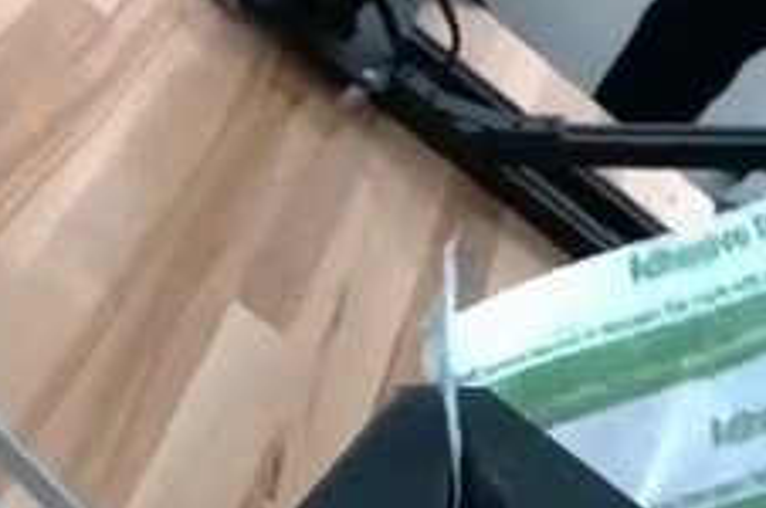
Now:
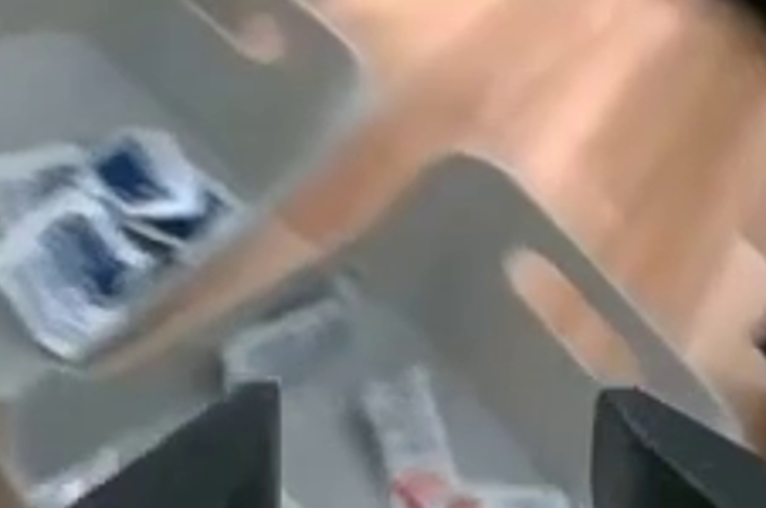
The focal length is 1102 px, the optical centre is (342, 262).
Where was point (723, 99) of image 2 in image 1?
[231, 144]
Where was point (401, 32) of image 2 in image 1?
out of view
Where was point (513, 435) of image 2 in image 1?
out of view
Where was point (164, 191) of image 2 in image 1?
out of view
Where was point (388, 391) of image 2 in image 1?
out of view
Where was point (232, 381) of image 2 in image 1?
out of view
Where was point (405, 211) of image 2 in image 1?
out of view
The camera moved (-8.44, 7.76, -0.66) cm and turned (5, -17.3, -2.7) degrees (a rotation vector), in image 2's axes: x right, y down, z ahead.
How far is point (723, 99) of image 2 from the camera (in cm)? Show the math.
Match in image 1: (231, 144)
Lens distortion: small
Corrected for the turn = (231, 144) rotated by (-5, 17.3, 2.7) degrees = (570, 243)
Disparity in x = 570 − 723 = -153 px
Pixels from centre = 570 − 342 = 228 px
Depth = (focal length × move right − pixels from centre × move ahead) / disparity = (1102 × (-8.44) − 228 × (-0.66)) / (-153) = (-9300.88 − (-150.48)) / (-153) = -9150.4 / (-153) = 59.8 cm
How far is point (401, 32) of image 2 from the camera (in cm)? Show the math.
Match in image 1: out of view, so can't triangulate
Estimated depth ≈ 51.6 cm
